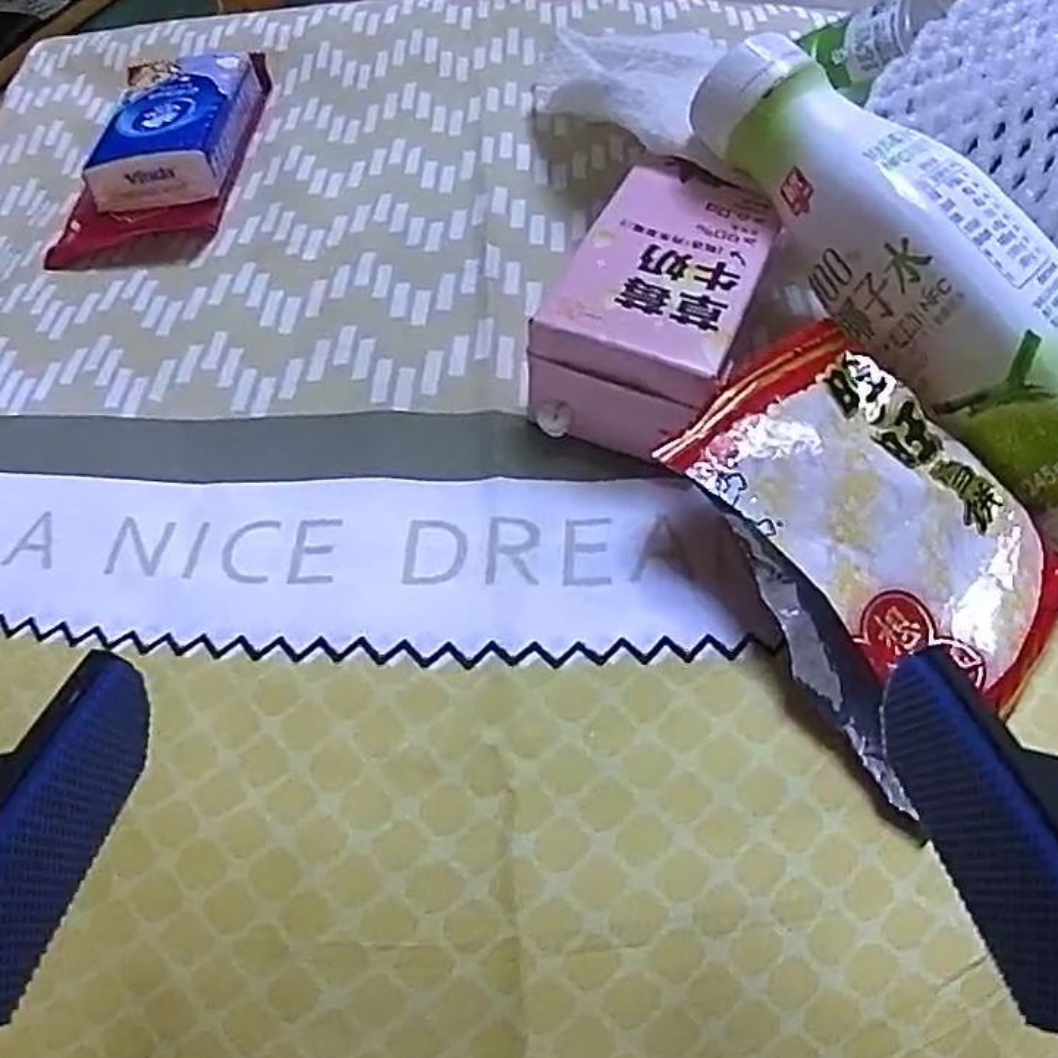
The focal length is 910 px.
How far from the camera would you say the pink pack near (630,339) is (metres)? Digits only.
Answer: 0.211
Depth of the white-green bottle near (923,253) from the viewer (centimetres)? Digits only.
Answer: 19.6
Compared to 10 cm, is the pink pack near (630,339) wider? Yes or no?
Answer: No
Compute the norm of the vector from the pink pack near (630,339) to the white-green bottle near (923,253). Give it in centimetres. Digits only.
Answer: 7.5
